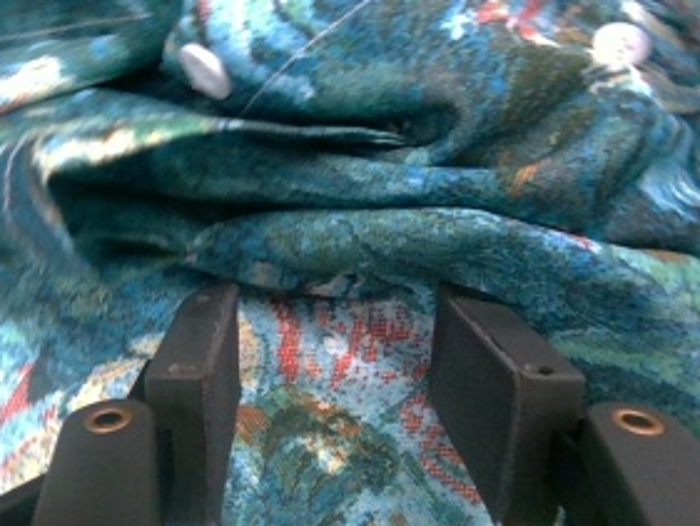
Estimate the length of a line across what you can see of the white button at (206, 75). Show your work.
Real size ≈ 1.1 cm
Edges: (190, 42), (217, 98)
Apparent size = √((217 − 190)² + (98 − 42)²) = 62 px
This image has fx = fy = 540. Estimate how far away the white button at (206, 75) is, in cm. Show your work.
Depth = focal length × real size ÷ apparent size = 540 × 1.1 ÷ 62 = 9.6 cm
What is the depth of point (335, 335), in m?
0.10
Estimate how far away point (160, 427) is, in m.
0.07
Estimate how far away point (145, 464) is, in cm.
6.1
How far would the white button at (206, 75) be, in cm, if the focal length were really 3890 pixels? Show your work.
Depth = focal length × real size ÷ apparent size = 3890 × 1.1 ÷ 62 = 69.0 cm
